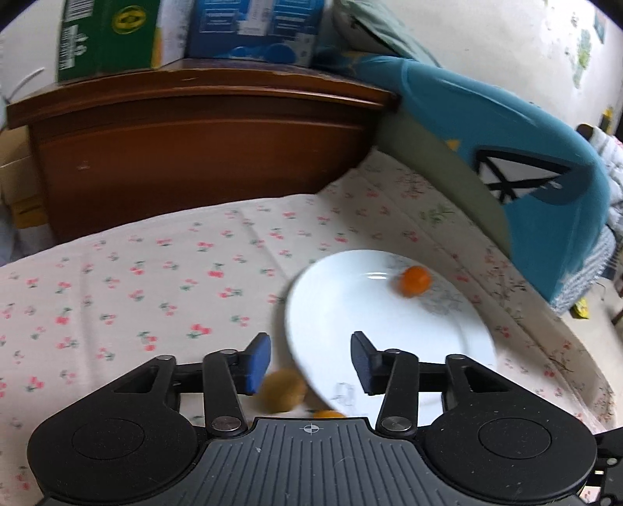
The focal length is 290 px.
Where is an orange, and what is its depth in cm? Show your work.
Pixel: (416, 280)
Edge pixels: (411, 266), (418, 295)
Size in pixels = sqrt((418 - 411)**2 + (295 - 266)**2) = 30 px
True size ~ 3.0 cm
Depth = focal length * true size / size in pixels = 290 * 3.0 / 30 = 29.0 cm
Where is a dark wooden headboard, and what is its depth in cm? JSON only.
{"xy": [124, 148], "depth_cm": 25.4}
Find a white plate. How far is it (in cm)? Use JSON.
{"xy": [347, 292], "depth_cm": 27.5}
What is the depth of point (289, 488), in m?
0.042
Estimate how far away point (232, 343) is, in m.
0.215
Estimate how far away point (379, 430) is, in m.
0.060
